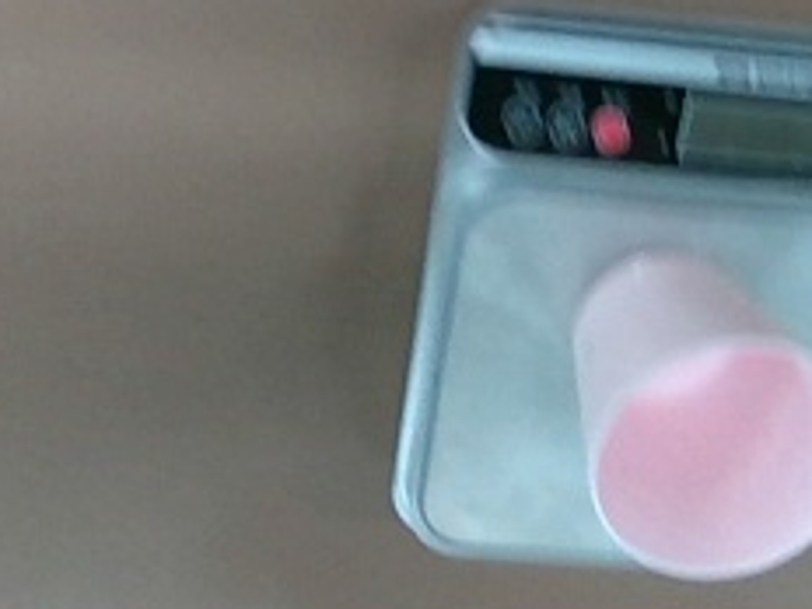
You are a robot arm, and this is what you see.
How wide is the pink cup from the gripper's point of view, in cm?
9.8
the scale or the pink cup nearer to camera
pink cup
